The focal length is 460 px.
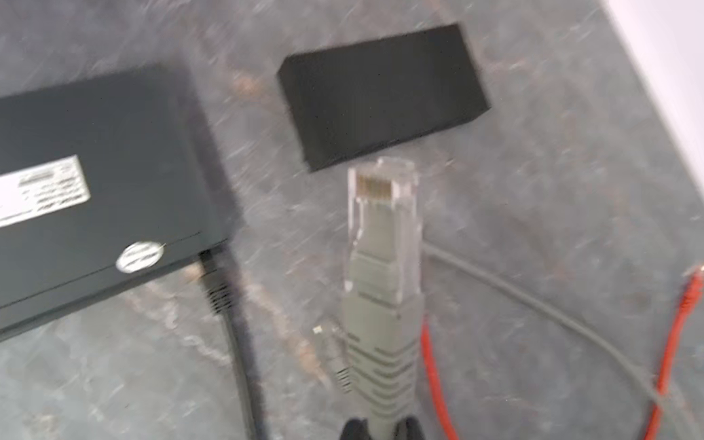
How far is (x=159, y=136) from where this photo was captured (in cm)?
25.0

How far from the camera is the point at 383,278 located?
0.079 m

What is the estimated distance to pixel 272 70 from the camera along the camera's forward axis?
0.995ft

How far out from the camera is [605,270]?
380 mm

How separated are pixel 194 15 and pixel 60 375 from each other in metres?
0.205

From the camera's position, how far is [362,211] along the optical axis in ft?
0.262

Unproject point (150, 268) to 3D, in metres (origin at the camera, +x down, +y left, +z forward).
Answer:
(0.022, 0.102, 0.242)

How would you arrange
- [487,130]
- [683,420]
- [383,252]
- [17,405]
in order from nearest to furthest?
1. [383,252]
2. [17,405]
3. [487,130]
4. [683,420]

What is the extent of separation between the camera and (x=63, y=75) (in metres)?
0.261

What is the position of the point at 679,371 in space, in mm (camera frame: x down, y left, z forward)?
(122, -285, 392)

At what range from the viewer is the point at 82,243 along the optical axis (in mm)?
233

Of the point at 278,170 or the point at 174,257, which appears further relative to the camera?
the point at 278,170

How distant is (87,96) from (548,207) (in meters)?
0.328

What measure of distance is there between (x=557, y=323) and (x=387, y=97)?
21.0cm

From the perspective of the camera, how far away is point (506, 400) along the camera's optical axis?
0.329 metres

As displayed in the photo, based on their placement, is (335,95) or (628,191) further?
(628,191)

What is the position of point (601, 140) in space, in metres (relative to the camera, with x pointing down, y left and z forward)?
(-0.068, -0.227, 0.401)

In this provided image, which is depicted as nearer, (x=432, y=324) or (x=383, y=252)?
(x=383, y=252)

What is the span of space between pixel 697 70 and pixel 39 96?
1.723ft

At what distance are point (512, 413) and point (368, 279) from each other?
0.974 ft

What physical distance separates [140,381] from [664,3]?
514 millimetres

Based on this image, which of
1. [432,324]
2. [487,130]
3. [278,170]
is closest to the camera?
[278,170]

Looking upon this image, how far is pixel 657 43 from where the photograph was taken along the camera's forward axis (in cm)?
42.6
